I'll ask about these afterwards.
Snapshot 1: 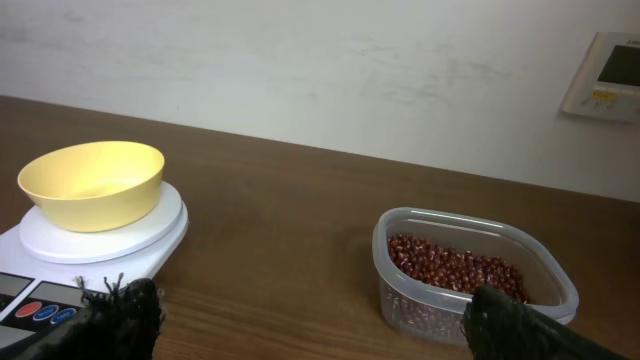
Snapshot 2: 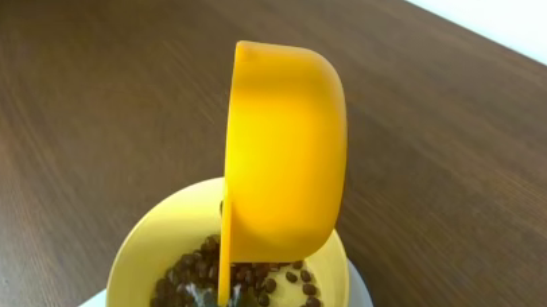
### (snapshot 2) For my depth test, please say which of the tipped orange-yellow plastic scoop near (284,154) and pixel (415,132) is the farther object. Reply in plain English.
I think pixel (415,132).

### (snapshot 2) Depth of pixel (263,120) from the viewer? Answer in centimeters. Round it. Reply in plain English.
Approximately 10 cm.

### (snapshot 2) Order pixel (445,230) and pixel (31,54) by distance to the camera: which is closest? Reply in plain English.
Pixel (445,230) is the nearer one.

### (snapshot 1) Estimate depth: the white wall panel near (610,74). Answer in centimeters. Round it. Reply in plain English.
Its depth is about 50 cm.

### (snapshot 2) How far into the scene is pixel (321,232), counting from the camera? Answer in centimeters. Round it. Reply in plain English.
Depth: 11 cm.

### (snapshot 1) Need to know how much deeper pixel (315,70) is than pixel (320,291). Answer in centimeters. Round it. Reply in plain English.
Around 25 cm deeper.

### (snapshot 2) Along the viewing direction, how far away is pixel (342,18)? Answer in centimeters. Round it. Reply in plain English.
I'd estimate 48 cm.

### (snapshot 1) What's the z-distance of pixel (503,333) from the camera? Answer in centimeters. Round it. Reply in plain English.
The depth is 8 cm.

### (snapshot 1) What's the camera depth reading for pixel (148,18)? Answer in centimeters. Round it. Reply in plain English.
I'd say 57 cm.

